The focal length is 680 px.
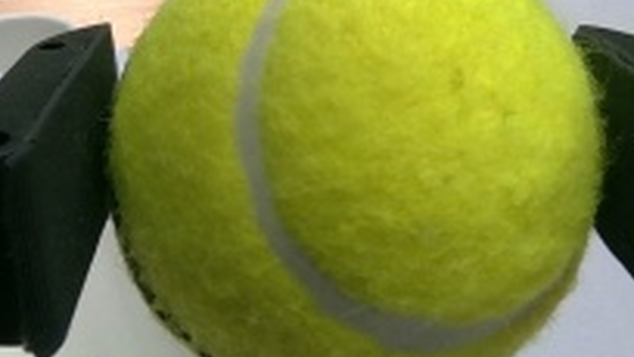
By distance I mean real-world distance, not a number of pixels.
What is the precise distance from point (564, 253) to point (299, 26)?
0.118 ft

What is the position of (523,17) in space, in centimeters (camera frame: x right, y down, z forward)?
(2.1, -1.7, 6.9)

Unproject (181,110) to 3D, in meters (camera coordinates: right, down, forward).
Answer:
(-0.013, -0.007, 0.065)

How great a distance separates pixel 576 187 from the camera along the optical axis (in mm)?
70

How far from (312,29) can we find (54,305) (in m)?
0.05

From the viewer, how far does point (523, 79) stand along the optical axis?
66 millimetres

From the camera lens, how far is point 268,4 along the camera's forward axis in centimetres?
6.4

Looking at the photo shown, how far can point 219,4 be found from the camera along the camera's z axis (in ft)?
0.22

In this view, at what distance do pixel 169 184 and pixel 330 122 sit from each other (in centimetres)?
1.8

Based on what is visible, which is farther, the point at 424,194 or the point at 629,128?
the point at 629,128

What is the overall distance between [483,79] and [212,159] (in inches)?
1.04

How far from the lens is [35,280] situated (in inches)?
3.05

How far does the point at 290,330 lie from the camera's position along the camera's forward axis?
0.07 metres

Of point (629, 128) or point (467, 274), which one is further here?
point (629, 128)

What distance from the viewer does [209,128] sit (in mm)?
63

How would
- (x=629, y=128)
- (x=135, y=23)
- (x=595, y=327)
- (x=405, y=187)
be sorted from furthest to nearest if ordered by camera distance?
(x=135, y=23), (x=595, y=327), (x=629, y=128), (x=405, y=187)

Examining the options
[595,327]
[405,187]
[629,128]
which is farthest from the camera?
[595,327]

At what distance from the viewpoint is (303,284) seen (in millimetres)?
63

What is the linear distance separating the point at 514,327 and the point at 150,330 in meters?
0.22

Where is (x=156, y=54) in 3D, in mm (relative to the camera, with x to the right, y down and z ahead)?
(-17, -13, 70)

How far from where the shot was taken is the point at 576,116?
0.232ft

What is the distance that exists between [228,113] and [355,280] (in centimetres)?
1.9

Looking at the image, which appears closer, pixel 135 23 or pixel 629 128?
pixel 629 128
